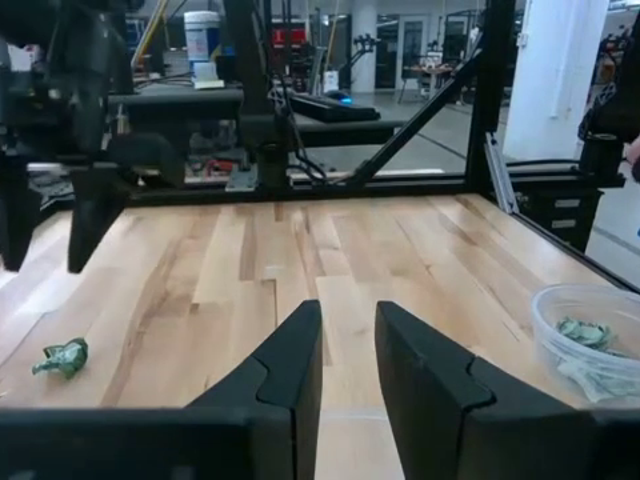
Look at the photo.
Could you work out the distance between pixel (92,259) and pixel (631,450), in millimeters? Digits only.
583
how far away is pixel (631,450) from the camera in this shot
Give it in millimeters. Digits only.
36
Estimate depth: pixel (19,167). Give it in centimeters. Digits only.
31.6
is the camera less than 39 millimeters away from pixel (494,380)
nope
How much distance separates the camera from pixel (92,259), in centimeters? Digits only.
53.0
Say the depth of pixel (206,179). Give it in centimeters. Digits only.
79.0
